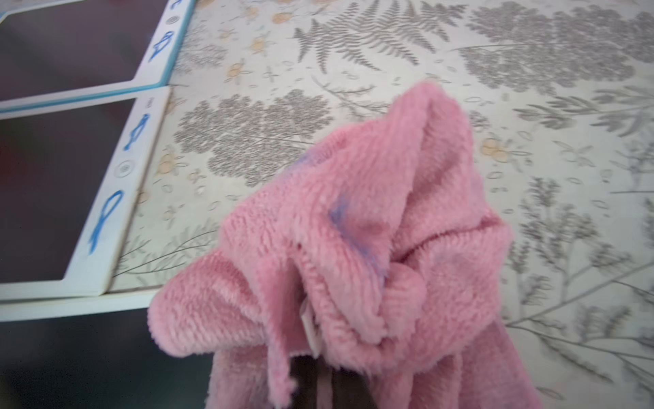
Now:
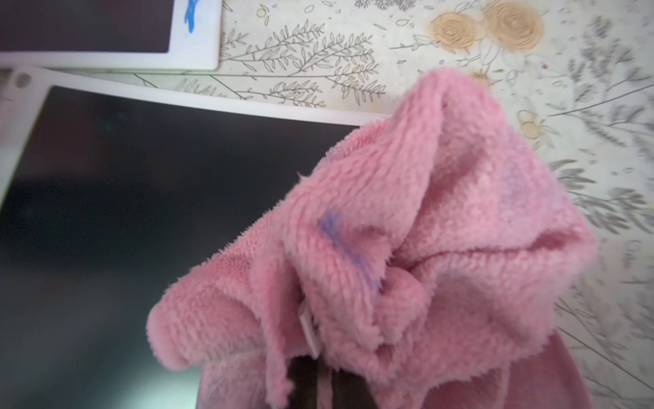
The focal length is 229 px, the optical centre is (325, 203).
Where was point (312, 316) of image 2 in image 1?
moved
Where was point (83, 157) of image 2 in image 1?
out of view
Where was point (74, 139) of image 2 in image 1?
out of view
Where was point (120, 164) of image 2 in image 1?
out of view
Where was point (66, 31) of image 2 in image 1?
out of view
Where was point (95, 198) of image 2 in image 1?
out of view
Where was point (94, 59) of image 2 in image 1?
out of view
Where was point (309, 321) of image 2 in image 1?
moved
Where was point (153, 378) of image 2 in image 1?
out of view
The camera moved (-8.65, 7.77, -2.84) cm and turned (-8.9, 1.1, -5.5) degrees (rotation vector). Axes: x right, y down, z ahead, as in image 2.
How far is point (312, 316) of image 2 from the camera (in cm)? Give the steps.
Same point in image 1: it moved, so can't triangulate
Depth by eye ≈ 6.9 cm
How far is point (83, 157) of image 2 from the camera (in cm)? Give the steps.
Same point in image 1: out of view, so can't triangulate
Depth by eye ≈ 12.0 cm
